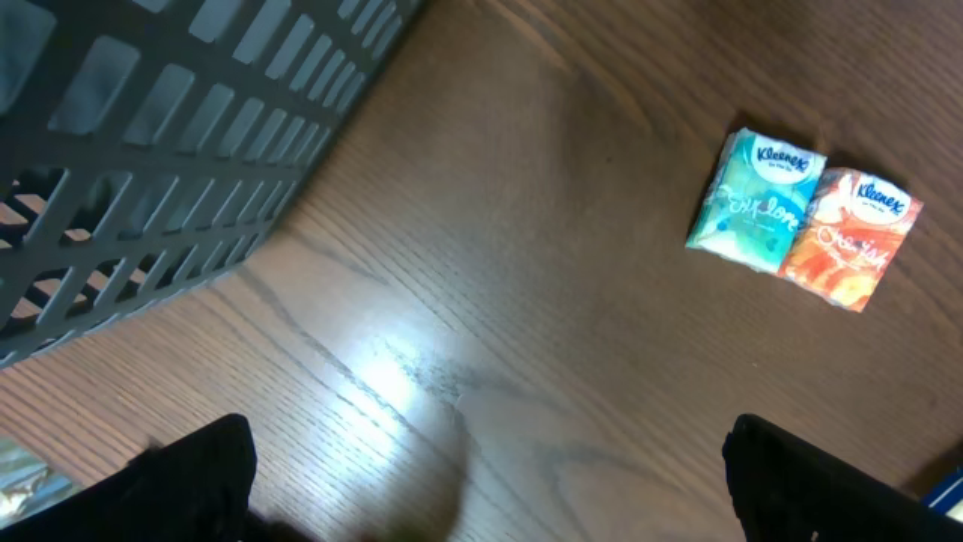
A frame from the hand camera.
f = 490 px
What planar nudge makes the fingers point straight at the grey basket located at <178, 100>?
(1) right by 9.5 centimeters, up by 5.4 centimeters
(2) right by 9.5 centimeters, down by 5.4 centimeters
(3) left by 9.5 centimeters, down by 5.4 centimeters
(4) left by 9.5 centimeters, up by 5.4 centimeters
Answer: 4
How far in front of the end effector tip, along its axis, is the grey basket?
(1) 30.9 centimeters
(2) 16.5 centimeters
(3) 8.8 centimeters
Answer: 3
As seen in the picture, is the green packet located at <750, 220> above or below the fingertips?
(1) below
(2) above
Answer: 2
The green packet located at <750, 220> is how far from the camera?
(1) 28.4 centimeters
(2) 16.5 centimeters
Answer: 1
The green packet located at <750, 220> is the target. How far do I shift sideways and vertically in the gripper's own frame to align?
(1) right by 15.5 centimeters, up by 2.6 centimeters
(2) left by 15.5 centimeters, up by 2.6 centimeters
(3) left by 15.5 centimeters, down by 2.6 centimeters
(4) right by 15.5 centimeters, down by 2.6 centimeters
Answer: 4
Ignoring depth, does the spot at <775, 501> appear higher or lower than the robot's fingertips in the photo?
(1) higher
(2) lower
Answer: 2
